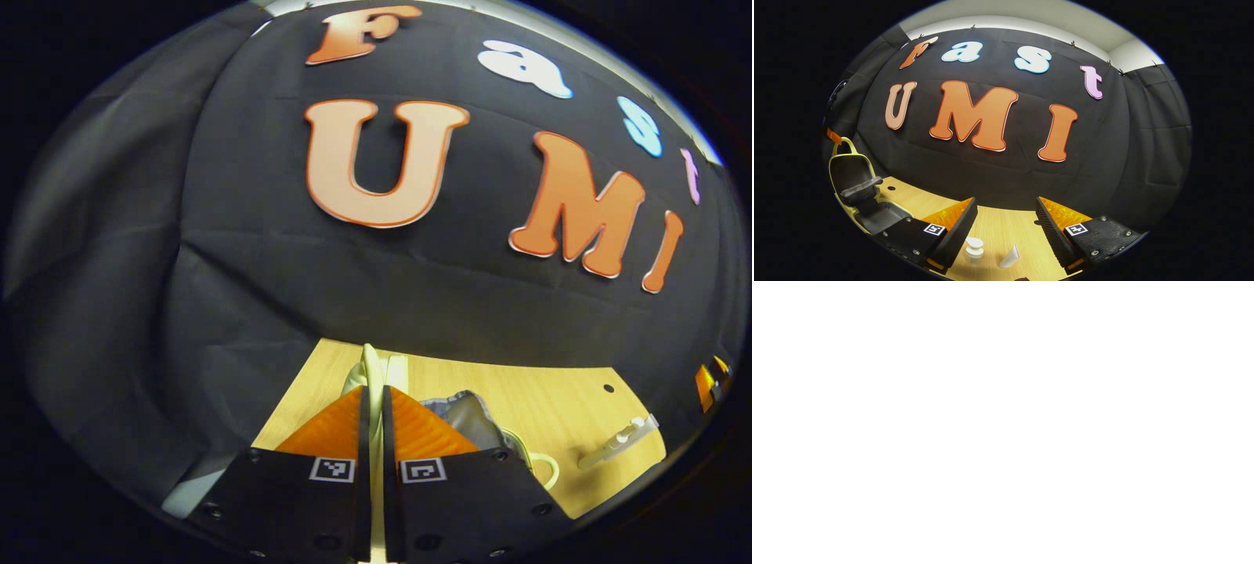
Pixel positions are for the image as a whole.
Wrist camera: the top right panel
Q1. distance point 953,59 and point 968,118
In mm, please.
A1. 397 mm

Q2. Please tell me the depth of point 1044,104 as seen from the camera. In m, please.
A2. 0.522 m

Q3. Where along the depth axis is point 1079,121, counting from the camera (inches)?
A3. 21.6 in

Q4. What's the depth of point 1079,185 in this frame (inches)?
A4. 23.2 in

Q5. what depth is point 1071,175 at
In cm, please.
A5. 57.7 cm

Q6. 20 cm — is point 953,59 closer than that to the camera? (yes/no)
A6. No

